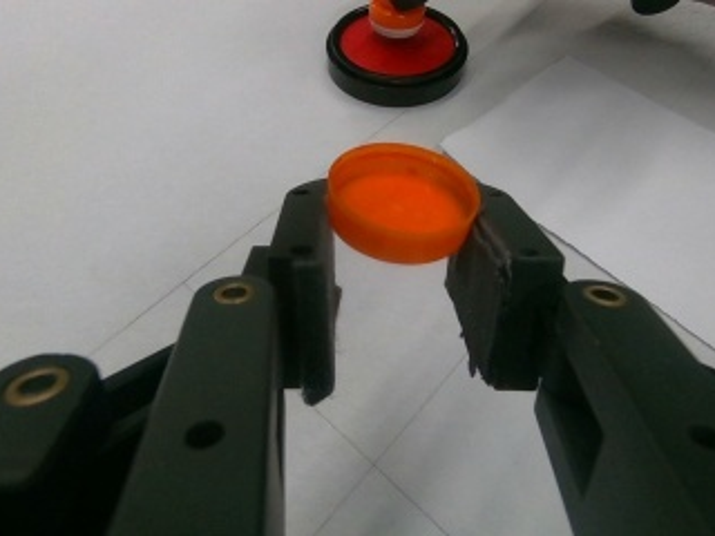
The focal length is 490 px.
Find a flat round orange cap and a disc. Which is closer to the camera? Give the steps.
Flat round orange cap: at (403, 204), depth ≈ 10.4 cm
Disc: at (396, 52), depth ≈ 23.2 cm
Depths: 10.4 < 23.2
Closer: flat round orange cap
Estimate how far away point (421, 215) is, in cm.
10.3
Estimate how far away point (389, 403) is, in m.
0.153
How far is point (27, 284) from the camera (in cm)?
17.4
